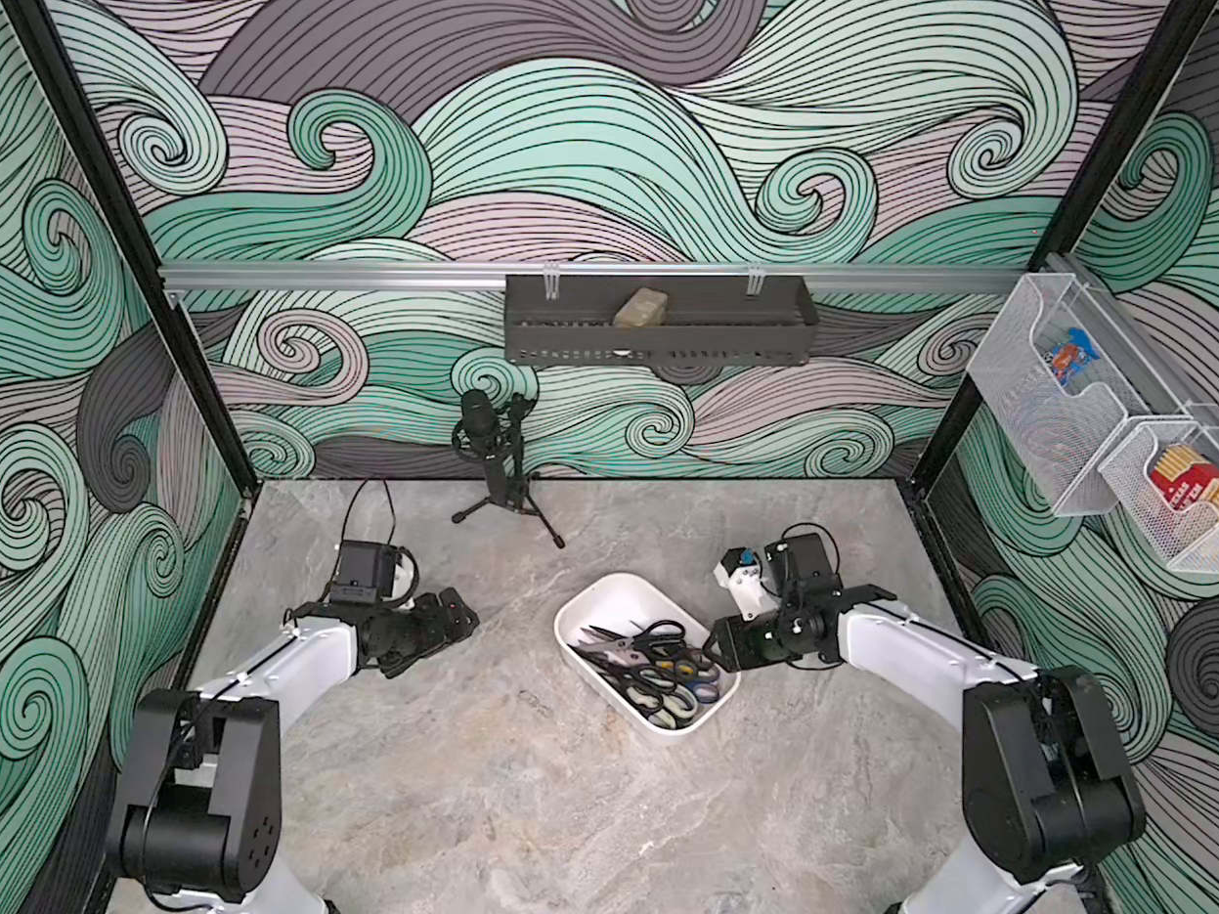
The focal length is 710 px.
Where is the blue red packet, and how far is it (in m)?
(1075, 349), 0.851 m
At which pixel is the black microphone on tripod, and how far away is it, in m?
(491, 427), 0.982 m
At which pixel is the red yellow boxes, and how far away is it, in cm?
(1187, 480), 67.1 cm
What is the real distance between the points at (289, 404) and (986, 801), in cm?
106.9
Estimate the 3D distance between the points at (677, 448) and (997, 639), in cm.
57.4
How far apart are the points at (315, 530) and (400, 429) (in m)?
0.224
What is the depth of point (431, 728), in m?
0.944
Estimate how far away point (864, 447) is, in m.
1.237
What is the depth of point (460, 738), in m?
0.935
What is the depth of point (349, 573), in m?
0.755
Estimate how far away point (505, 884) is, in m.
0.820
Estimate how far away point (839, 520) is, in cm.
119.1
